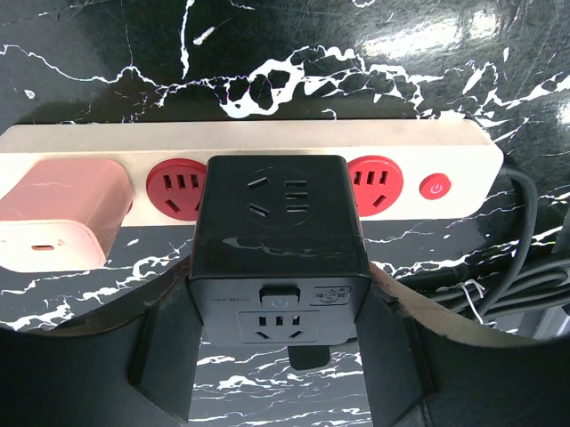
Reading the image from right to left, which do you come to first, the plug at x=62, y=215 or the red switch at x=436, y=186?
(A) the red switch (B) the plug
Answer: A
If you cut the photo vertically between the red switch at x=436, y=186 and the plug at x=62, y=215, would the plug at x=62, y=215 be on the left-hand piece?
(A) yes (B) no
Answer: A
